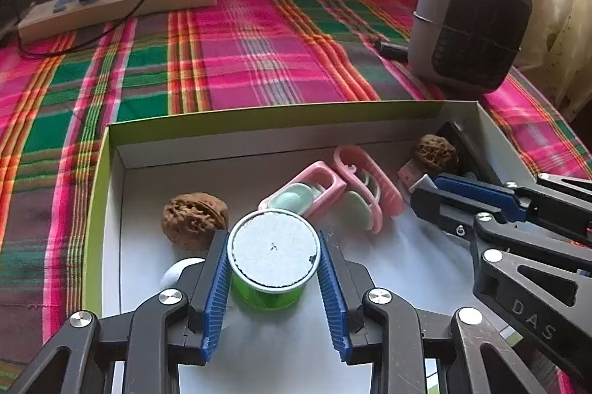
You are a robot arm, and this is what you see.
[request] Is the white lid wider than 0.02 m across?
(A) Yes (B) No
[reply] A
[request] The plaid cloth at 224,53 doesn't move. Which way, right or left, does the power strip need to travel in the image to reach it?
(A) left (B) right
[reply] B
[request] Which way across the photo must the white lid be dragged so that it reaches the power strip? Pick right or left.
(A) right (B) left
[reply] B
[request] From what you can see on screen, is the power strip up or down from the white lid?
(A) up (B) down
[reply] A
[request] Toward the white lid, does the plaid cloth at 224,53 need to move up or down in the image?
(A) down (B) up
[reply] A
